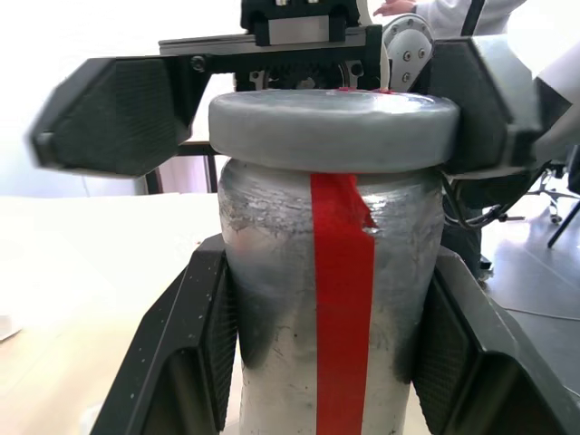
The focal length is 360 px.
In the actual world, the jar at (326, 344) is how far from the spot at (33, 390)? [cm] Number only. -> 28.9
Hey, which is nearer the camera, the spot at (33, 390) or the jar at (326, 344)? -> jar at (326, 344)
How far does the camera sit from the spot at (256, 204)? [cm] Number only. -> 6.3
